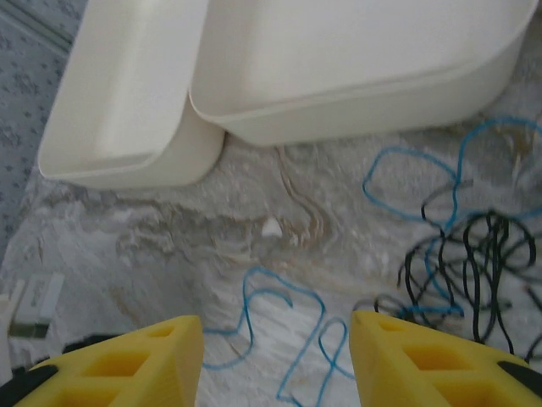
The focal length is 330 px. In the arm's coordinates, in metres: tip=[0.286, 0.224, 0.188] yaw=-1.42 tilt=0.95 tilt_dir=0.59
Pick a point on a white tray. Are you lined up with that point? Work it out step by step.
White tray: at (290, 71)
Going straight down, the gripper lands at: (402, 331)
Gap right in the image ≈ -0.068 m
Gap up in the image ≈ 0.253 m
Image right, in the arm's axes = (cos(yaw), sin(yaw)) = (cos(-1.42), sin(-1.42)) = (0.150, -0.989)
Image up, in the arm's axes = (-sin(yaw), cos(yaw)) = (0.989, 0.150)
Move = gap right × image right + gap up × image up = -0.068 × (0.150, -0.989) + 0.253 × (0.989, 0.150) = (0.240, 0.105) m
Target = tip + move = (0.286, 0.224) + (0.240, 0.105) = (0.526, 0.329) m
Length of the move = √(0.240² + 0.105²) = 0.262 m
Lined up (within 0.02 m)? 0.262 ≥ 0.02, so no
